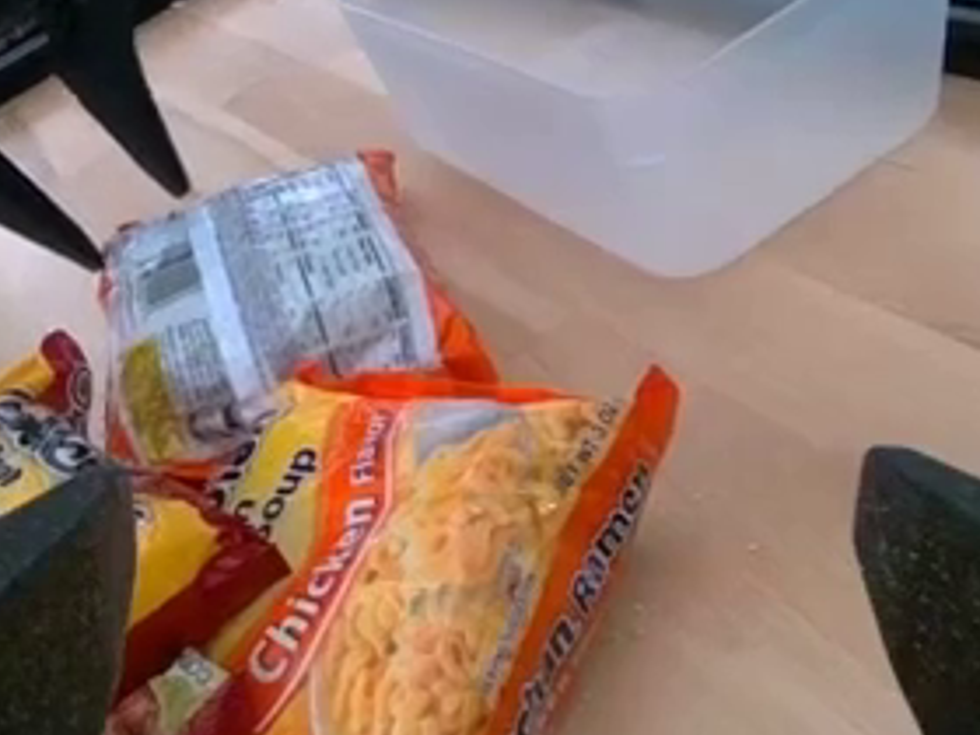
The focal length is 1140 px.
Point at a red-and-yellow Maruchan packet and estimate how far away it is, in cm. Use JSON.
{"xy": [271, 281], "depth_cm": 33.7}
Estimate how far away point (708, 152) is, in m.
0.303
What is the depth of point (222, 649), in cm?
22.6
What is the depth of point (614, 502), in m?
0.235
